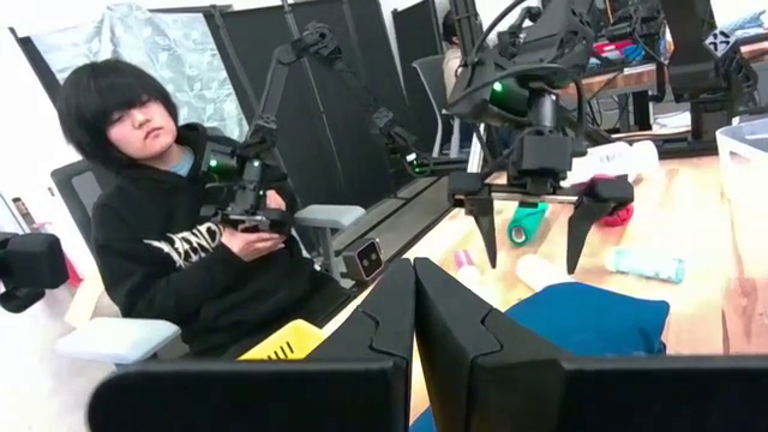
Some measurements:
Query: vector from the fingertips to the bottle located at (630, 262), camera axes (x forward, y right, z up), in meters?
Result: (0.307, 0.257, -0.033)
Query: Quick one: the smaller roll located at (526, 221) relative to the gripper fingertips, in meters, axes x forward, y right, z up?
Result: (0.405, 0.180, 0.009)
